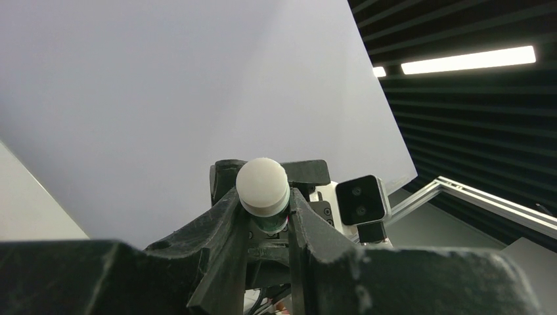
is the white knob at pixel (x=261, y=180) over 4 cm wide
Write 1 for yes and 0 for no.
0
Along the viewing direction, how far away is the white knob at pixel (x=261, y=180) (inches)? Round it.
Roughly 4 in from the viewpoint.
